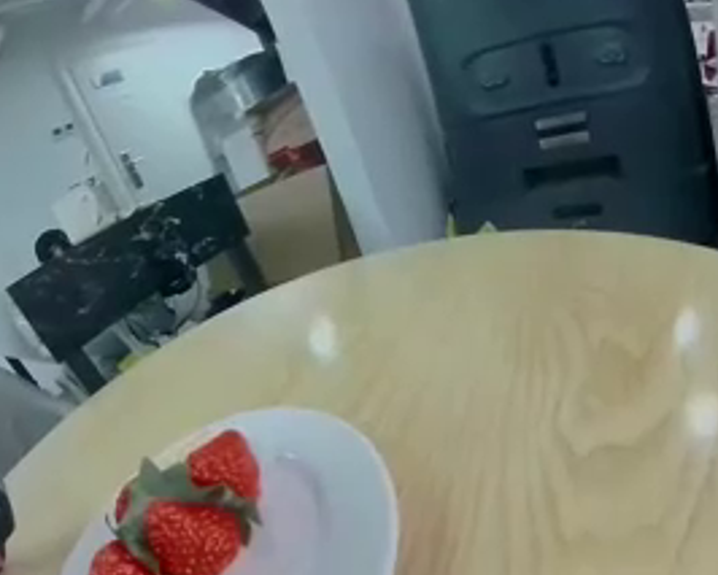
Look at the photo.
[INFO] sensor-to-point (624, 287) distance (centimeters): 20.7
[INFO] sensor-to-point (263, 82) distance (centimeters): 189.2
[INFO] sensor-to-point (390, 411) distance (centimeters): 17.1
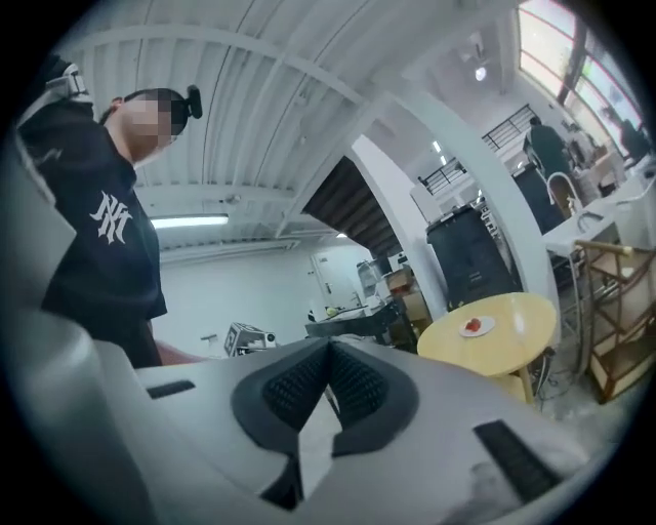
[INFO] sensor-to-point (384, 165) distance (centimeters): 216.0
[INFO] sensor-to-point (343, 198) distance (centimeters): 253.5
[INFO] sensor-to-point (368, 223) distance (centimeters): 285.8
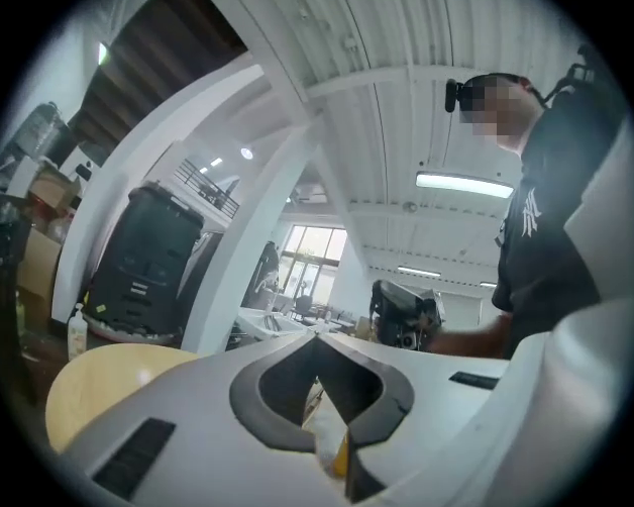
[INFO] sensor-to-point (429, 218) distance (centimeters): 195.2
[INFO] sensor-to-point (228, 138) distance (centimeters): 416.8
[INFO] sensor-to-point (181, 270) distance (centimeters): 82.4
